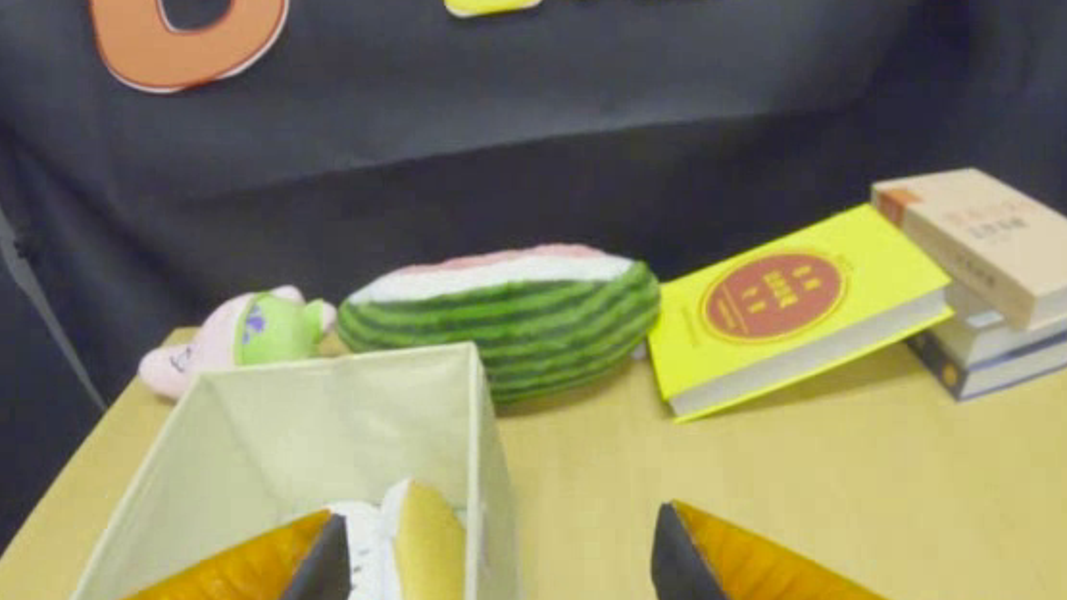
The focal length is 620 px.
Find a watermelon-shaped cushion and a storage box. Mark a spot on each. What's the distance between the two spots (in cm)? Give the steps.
Watermelon-shaped cushion: at (548, 308), depth ≈ 50.6 cm
Storage box: at (293, 437), depth ≈ 39.7 cm
Offset across the image ≈ 20.7 cm
Depth offset = 50.6 - 39.7 = 10.9 cm
Straight-line distance = √(offset across the image² + depth offset²) = √(20.7² + 10.9²) = 23.4 cm
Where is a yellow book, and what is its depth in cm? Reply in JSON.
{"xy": [806, 302], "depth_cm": 49.3}
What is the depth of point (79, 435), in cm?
86.5
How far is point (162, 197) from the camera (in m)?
0.76
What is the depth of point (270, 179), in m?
0.74
